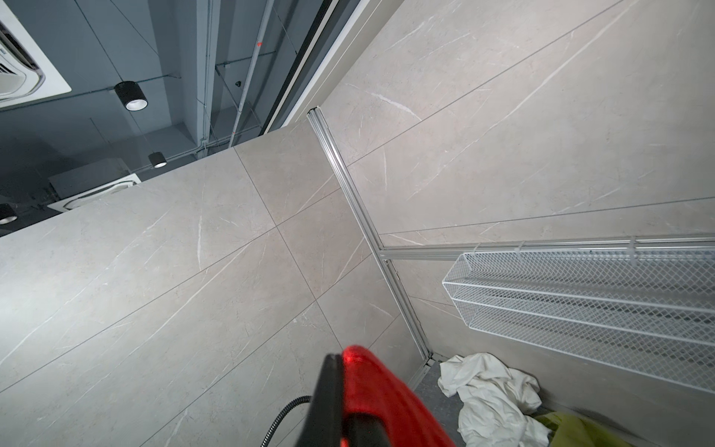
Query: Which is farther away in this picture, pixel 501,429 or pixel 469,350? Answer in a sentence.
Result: The farther one is pixel 469,350.
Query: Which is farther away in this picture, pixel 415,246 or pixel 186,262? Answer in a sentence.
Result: The farther one is pixel 415,246.
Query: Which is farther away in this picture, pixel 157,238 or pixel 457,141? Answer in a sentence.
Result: The farther one is pixel 157,238.
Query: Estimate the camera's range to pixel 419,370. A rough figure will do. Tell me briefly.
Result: About 94 cm from the camera.
